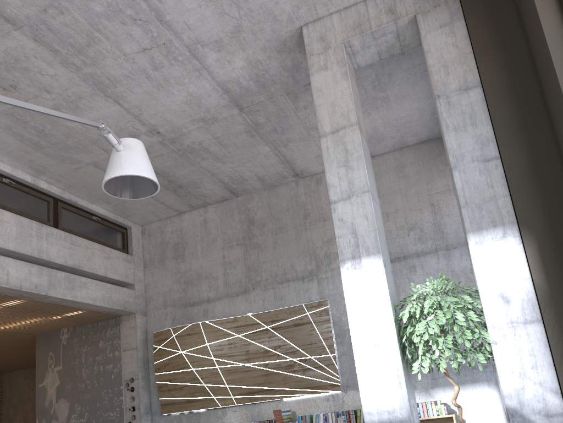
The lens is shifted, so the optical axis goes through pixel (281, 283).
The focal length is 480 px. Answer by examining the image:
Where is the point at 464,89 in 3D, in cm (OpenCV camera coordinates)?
(167, -178, 440)

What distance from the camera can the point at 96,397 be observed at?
913 centimetres

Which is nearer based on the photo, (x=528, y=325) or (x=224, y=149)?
(x=528, y=325)

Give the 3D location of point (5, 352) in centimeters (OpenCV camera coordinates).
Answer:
(-665, 165, 1162)

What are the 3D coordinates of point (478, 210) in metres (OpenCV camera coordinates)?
(1.70, -0.64, 4.16)

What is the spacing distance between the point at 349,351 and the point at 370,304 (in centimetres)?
357

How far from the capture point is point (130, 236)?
9.54 metres

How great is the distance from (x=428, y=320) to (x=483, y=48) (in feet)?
8.35

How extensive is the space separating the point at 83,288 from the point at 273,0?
5387 mm

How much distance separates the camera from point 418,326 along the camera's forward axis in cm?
404

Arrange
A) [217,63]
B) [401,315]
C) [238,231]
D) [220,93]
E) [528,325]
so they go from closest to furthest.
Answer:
[528,325] < [401,315] < [217,63] < [220,93] < [238,231]

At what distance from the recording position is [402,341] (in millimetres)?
4234

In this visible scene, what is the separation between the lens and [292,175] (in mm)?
8564

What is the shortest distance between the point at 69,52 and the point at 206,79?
4.99 feet

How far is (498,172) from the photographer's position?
4.16 metres

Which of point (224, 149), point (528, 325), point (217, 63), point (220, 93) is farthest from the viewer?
point (224, 149)

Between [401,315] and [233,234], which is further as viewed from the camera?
[233,234]

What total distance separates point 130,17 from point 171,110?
1.57m

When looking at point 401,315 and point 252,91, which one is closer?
point 401,315

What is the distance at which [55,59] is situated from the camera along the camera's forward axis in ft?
17.2

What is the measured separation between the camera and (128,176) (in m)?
3.68

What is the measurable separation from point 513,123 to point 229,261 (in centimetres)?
571

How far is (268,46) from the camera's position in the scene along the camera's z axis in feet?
17.8
